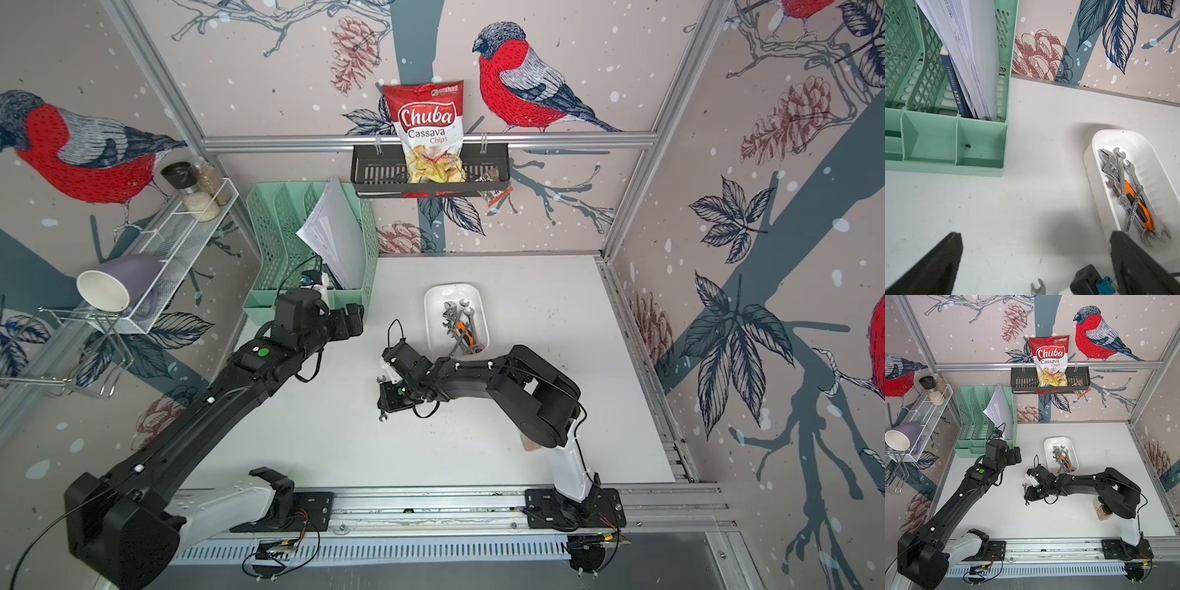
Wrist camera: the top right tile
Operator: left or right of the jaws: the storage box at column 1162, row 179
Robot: right
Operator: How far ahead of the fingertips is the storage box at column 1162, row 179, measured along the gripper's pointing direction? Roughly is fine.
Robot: approximately 9 in
